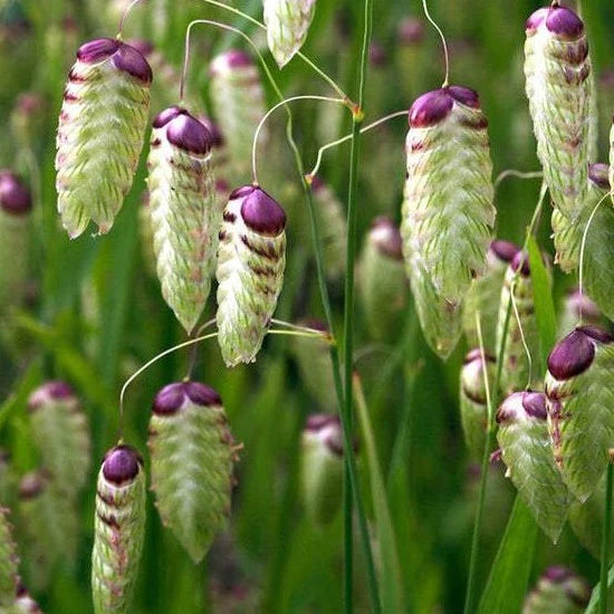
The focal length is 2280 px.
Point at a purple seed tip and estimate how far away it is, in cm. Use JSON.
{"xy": [262, 213], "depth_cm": 18.9}
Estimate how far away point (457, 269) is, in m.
0.184
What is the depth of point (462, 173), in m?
0.185
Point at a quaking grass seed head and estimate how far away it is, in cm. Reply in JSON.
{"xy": [191, 462], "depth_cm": 20.8}
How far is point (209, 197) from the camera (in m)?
0.191
